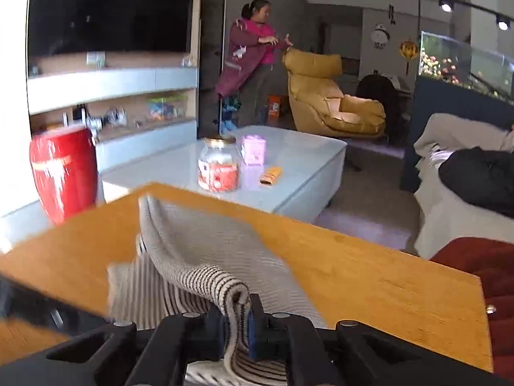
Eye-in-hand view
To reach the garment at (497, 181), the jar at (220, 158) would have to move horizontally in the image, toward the right.
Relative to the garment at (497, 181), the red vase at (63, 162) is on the left in the image.
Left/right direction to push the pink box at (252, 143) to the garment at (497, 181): right.
